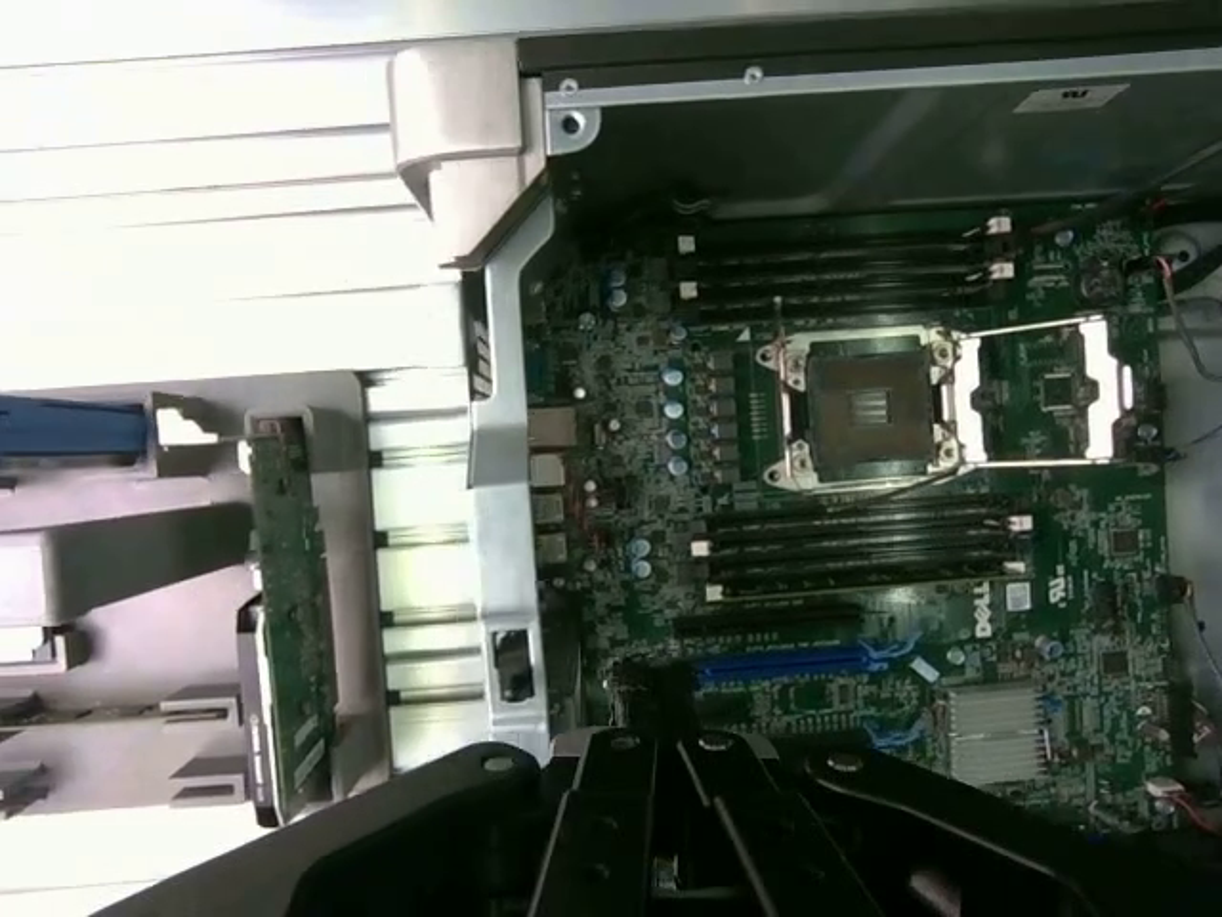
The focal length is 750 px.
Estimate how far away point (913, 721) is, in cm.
35.8
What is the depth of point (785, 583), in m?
0.349
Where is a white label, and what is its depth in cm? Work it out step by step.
Pixel: (1104, 96)
Endpoints: (1023, 100), (1115, 97)
Size in the image = √((1115 − 1023)² + (100 − 97)²) = 92 px
Real size ≈ 3.1 cm
Depth = focal length × real size / size in the image = 750 × 3.1 / 92 = 25.3 cm
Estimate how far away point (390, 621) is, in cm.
37.1
